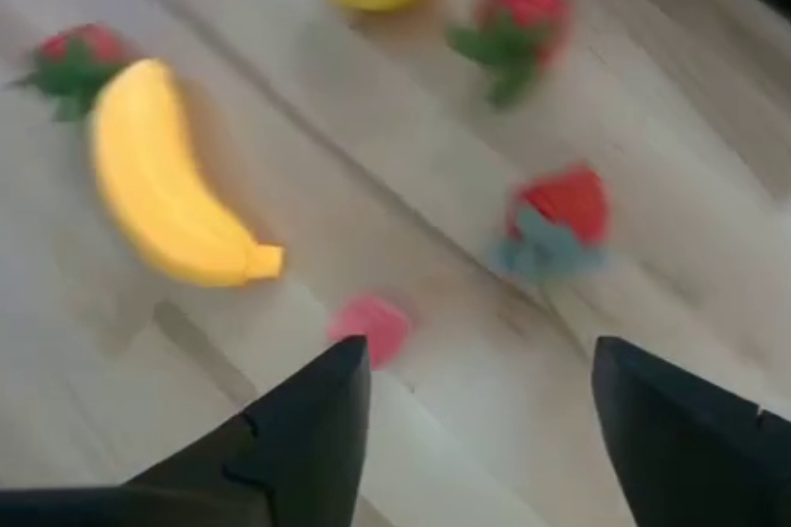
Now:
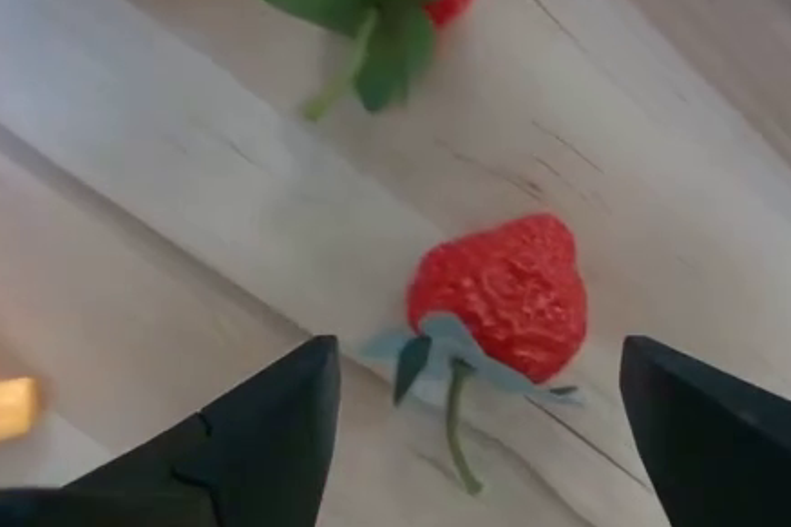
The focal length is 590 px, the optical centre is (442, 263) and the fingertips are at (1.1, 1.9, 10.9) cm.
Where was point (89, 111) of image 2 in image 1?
[340, 101]
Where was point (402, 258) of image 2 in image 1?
[504, 192]
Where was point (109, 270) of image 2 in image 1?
[334, 188]
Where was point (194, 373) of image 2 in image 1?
[375, 254]
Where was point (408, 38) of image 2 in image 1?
[522, 73]
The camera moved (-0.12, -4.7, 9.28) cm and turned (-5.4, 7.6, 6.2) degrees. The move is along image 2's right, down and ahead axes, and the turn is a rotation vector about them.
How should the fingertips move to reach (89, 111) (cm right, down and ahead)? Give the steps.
In image 1: (340, 101)
Lens distortion: small
Without the rotation = (340, 101) rotated by (5.4, -7.6, -6.2) degrees = (231, 50)
Shift in x = 231 - 89 = 142 px
Pixels from centre = 231 - 442 = -211 px
Depth = (focal length × move right - pixels from centre × move ahead) / shift = (590 × (-0.12) - (-211) × 9.28) / 142 = (-70.8 - (-1958.08)) / 142 = 1887.28 / 142 = 13.3 cm
Right of the camera = (x - centre x) × depth / focal length = (89 - 442) × 13.3 / 590 = -8.0 cm
Down from the camera = (y - centre y) × depth / focal length = (111 - 263) × 13.3 / 590 = -3.4 cm
Offset = (right, down, depth) - fingertips = (-8.0, -3.4, 13.3) - (1.1, 1.9, 10.9) = (-9.1, -5.3, 2.4) cm
Between the fingers? no
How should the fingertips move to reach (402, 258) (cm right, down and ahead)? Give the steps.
In image 1: (504, 192)
Lens distortion: small
Without the rotation = (504, 192) rotated by (5.4, -7.6, -6.2) degrees = (415, 133)
Shift in y = 133 - 258 = -125 px
Pixels from centre = 133 - 263 = -130 px
Depth = (focal length × move down - pixels from centre × move ahead) / shift = (590 × (-4.7) - (-130) × 9.28) / (-125) = (-2773 - (-1206.4)) / (-125) = -1566.6 / (-125) = 12.5 cm
Right of the camera = (x - centre x) × depth / focal length = (402 - 442) × 12.5 / 590 = -0.8 cm
Down from the camera = (y - centre y) × depth / focal length = (258 - 263) × 12.5 / 590 = -0.1 cm
Offset = (right, down, depth) - fingertips = (-0.8, -0.1, 12.5) - (1.1, 1.9, 10.9) = (-1.9, -2.0, 1.6) cm
Between the fingers? no
